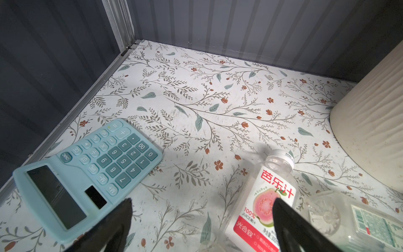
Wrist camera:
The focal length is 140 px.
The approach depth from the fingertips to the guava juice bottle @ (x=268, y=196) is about 6.4 centimeters.
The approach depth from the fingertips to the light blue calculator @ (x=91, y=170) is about 9.3 centimeters.
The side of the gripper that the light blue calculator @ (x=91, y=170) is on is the left.
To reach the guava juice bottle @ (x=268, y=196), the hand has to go right.
